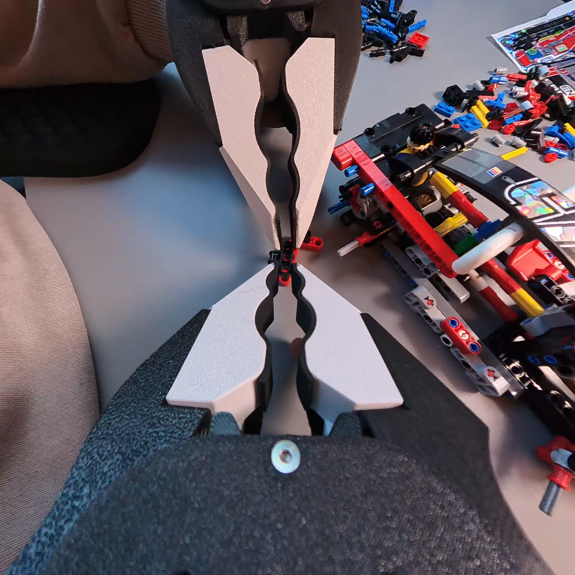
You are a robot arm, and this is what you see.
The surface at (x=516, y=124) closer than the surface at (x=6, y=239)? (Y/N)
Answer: N
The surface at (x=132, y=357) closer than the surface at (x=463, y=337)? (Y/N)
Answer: N
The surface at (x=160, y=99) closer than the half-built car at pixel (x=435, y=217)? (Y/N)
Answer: N
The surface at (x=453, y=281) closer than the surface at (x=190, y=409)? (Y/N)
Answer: N
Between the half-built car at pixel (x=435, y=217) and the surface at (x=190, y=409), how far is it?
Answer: around 6.7 inches
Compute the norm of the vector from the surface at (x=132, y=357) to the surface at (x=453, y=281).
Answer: around 8.4 inches
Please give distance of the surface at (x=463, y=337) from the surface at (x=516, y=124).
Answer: around 8.1 inches
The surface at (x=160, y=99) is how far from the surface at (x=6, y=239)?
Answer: around 7.0 inches
